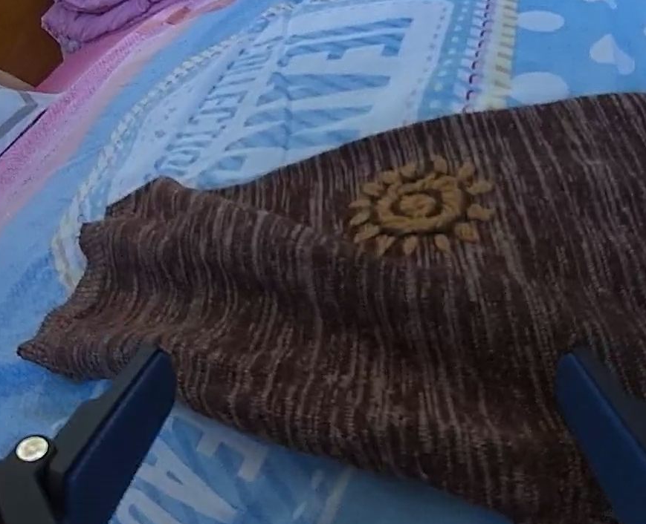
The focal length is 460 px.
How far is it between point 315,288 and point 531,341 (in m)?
0.069

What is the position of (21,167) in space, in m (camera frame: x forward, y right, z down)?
(0.415, -0.336, -0.095)

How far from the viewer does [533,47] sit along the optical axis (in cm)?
20.9

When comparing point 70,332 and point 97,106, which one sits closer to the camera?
point 70,332

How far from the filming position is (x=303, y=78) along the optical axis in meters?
0.277

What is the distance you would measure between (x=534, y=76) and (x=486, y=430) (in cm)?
17.4

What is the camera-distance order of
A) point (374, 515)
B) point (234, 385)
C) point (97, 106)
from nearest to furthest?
point (374, 515), point (234, 385), point (97, 106)

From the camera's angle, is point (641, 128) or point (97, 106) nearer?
point (641, 128)

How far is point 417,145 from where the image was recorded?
0.187 m

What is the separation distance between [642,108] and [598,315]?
0.108 metres

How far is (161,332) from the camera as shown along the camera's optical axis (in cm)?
16.1

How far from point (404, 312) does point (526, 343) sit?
0.036 metres

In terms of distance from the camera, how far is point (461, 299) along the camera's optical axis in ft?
0.410

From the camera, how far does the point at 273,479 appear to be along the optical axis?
12.6 centimetres

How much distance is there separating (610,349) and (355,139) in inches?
5.99

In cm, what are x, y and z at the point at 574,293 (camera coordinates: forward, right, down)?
(12.1, 7.4, 1.1)

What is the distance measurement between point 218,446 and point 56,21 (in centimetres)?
102.2

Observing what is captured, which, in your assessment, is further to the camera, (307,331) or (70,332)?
(70,332)

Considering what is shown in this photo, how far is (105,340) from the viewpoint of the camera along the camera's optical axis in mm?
165

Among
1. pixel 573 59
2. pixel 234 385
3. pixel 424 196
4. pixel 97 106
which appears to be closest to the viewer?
pixel 234 385

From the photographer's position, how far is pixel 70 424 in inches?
3.02

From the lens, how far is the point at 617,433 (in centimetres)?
7.2

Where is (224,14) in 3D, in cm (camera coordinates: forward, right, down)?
(46.2, -12.0, -28.3)
